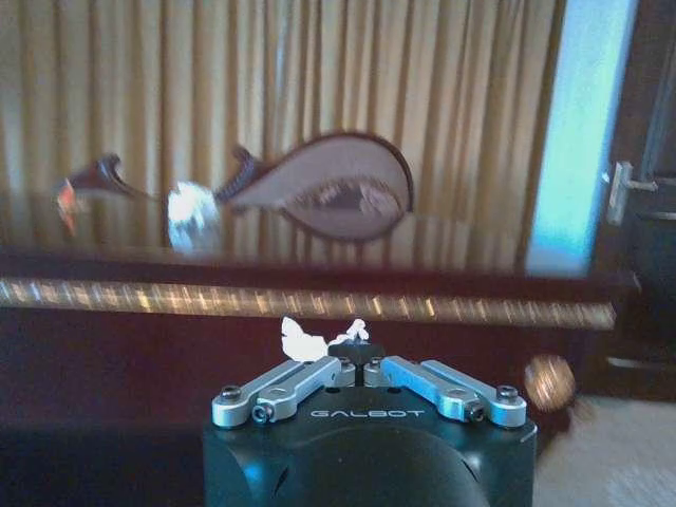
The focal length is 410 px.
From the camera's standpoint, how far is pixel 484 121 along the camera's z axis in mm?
2430

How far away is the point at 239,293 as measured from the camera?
12.15 inches

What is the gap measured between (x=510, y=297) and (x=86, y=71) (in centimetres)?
252.2

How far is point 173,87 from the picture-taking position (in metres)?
2.198

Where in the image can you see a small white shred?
(303, 343)

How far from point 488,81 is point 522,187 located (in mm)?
657

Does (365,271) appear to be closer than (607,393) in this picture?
Yes

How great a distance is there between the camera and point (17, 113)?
7.047 ft

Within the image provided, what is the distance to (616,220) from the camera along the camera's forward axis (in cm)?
163.5

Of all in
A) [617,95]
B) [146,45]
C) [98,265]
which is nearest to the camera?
[98,265]

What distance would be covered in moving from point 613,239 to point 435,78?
1.293m

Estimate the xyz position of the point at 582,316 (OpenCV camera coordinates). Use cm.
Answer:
(20.6, 4.9, 33.8)

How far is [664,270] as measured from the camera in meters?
1.638

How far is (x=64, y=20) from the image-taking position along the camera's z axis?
2086 millimetres

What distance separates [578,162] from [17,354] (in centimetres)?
205.3

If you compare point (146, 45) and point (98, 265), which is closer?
point (98, 265)

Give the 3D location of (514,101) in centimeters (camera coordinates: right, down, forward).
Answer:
(107.7, -91.9, 242.7)

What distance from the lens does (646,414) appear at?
64.95 inches
